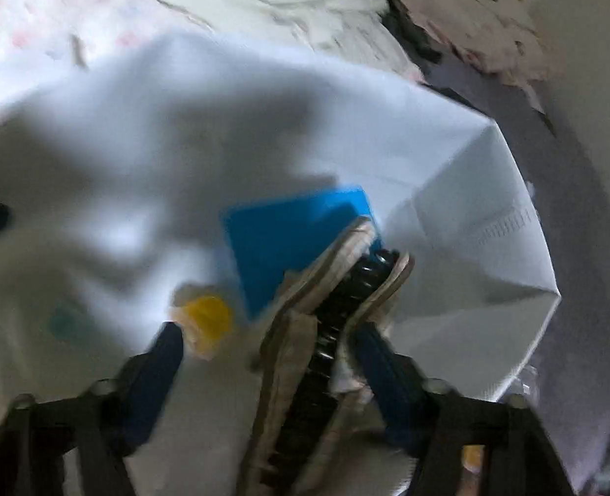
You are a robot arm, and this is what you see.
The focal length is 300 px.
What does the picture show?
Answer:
A gripper reaches into a white box-like container that holds a strip-like item in beige and black, a flat blue item and a small yellow item.
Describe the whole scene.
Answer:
The view looks down into a white, open container with angled sides, with dark gripper fingers at the bottom of the frame. Inside are a beige and black strip-like object, a flat blue piece and a small yellow piece. Outside it, there is crumpled pale material at the top and a dark greyish surface on the right.
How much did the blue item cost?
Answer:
Can't tell from the photo.
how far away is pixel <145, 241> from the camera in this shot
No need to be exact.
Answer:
20 centimetres
